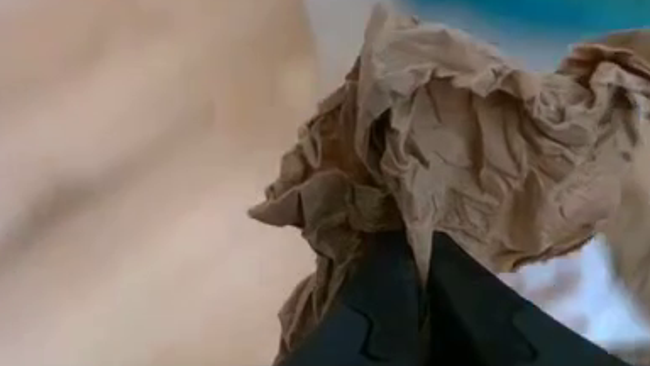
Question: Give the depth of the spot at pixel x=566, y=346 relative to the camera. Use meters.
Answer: Its depth is about 0.060 meters.

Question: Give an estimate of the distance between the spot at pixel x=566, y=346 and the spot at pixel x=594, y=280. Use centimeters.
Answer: They're about 32.9 centimeters apart.

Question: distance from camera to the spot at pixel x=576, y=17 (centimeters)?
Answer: 20.0 centimeters from the camera.

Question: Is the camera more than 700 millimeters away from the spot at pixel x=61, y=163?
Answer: no

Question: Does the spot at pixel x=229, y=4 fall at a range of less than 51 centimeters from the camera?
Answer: yes

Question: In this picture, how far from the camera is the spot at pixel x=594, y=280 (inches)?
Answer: It's about 13.7 inches away.

